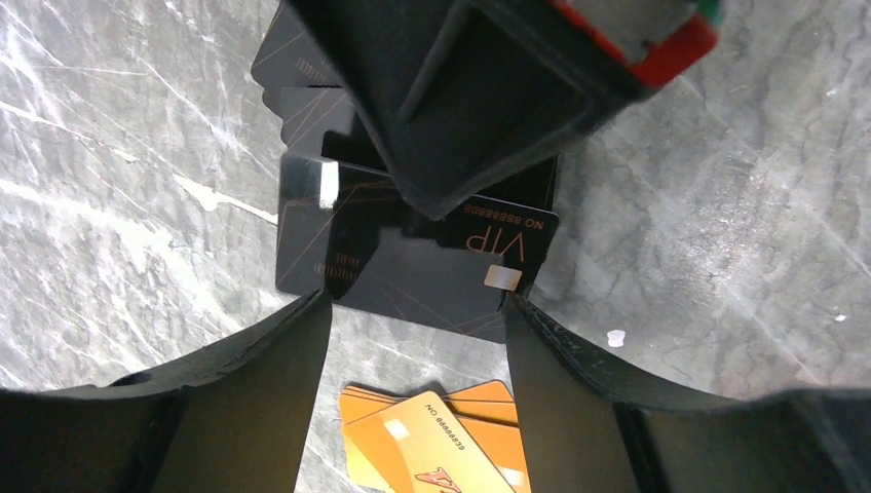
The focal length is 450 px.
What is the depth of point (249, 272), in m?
0.184
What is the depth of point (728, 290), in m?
0.132
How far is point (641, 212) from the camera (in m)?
0.130
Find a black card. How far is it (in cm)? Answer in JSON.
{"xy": [415, 269], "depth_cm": 14.0}
